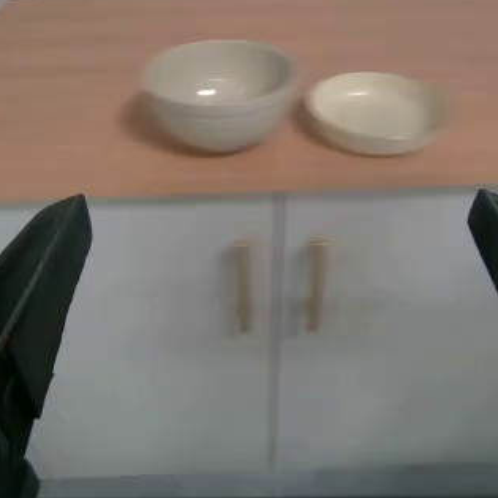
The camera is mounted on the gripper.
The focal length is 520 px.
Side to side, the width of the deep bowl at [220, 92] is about 130 millimetres.
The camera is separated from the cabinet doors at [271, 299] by 597 millimetres.
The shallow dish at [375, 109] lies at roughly 547 millimetres from the camera.
